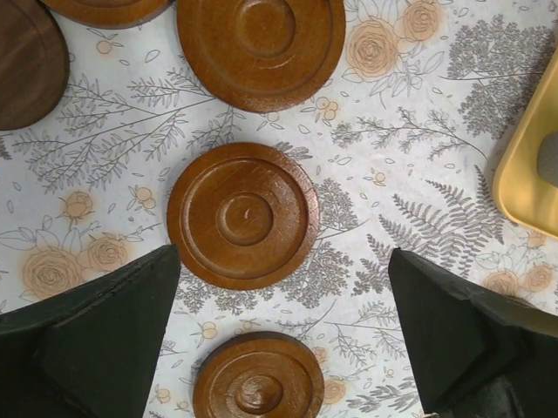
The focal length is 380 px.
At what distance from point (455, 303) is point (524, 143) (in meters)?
0.265

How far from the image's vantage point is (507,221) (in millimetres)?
313

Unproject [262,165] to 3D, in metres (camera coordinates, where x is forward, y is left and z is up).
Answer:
(0.264, 0.011, 0.030)

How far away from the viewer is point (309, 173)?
11.01 inches

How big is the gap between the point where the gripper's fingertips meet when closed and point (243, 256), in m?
0.134

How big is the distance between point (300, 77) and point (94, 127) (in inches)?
5.58

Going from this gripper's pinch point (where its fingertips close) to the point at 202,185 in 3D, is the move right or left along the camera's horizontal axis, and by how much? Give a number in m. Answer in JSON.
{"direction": "left", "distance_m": 0.055}

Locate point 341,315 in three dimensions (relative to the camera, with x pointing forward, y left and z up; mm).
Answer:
(312, -52, -90)

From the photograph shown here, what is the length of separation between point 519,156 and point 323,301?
19.9 centimetres

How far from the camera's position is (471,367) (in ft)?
0.274

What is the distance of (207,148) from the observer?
0.871 ft

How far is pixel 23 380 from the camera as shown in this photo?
64mm

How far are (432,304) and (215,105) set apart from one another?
202 mm

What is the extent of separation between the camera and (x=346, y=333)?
316mm

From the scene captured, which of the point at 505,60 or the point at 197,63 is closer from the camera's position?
the point at 197,63

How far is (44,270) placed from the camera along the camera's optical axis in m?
0.270

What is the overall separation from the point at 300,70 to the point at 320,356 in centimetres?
23.0

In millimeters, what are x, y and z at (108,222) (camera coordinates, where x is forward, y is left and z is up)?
(268, 121, -10)

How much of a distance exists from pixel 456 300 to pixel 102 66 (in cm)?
24.8

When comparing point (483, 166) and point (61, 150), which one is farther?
point (483, 166)

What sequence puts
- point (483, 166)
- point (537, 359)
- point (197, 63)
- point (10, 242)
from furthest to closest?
point (483, 166)
point (10, 242)
point (197, 63)
point (537, 359)

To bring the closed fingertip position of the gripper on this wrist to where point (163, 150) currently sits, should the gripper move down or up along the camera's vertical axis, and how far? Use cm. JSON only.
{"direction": "up", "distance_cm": 6.1}

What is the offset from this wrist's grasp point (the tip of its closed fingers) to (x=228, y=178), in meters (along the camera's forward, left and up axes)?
(0.115, 0.037, 0.042)

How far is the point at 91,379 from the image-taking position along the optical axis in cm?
8.6

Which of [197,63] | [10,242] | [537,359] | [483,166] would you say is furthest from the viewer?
[483,166]

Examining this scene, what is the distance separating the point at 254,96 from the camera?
0.251 metres

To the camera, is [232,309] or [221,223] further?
[232,309]
